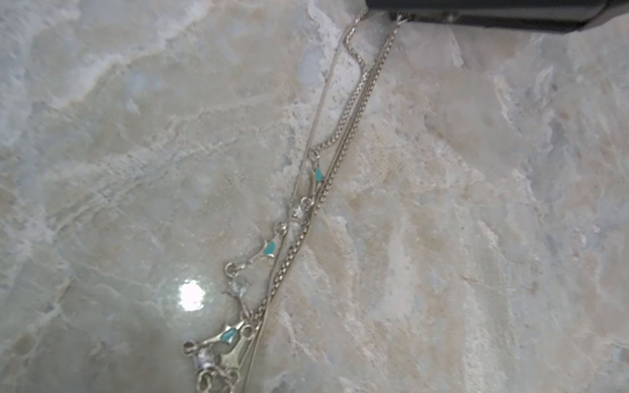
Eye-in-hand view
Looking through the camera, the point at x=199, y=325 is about 108 millimetres away.
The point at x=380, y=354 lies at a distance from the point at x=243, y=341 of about 53 millimetres.
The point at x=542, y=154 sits 206 millimetres from the camera.
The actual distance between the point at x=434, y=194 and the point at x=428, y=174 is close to 9 millimetres.
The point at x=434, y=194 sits 164 millimetres from the camera.
